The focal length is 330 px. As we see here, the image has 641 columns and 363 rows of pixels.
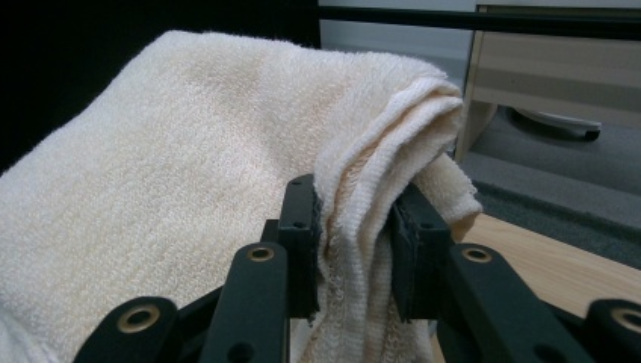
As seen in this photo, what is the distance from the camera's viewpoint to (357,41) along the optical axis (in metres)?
1.384

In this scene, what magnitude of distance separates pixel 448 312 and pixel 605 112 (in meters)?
1.383

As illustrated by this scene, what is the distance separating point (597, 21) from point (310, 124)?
3.317 ft

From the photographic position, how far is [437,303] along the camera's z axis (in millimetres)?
78

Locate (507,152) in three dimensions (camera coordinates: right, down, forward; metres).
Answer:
(0.874, -0.136, 1.527)

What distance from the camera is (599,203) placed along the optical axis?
121.9cm

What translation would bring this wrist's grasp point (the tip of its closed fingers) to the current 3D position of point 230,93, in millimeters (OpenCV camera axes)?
(-40, -37, 2)

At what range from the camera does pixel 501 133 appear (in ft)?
5.425

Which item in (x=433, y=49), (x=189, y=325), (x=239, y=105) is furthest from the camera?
(x=433, y=49)

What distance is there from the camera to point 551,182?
4.368 ft

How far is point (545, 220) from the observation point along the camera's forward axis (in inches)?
46.59

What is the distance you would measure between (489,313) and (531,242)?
43.7 centimetres

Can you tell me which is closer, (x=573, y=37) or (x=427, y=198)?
(x=427, y=198)

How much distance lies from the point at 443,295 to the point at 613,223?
4.824ft

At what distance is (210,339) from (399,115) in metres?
0.061

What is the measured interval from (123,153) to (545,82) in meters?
1.368

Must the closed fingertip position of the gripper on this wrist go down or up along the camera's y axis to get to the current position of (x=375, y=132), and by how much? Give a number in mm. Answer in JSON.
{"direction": "up", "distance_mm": 18}

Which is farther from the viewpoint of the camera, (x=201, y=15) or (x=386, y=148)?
(x=201, y=15)

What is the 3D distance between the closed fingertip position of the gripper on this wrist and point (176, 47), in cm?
8.8

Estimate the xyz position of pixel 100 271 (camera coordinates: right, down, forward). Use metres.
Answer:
(-0.064, 0.026, 0.095)

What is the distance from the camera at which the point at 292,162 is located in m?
0.098

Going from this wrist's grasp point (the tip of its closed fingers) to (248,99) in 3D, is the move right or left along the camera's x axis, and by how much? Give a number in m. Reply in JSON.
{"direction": "left", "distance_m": 0.033}

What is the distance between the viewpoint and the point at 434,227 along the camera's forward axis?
0.073m

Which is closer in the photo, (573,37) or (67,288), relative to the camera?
(67,288)

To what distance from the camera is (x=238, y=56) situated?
4.45 inches

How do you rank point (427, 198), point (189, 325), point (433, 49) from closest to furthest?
point (189, 325) < point (427, 198) < point (433, 49)

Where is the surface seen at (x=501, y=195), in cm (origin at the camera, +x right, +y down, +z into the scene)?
(72.3, 5.9, 130.5)
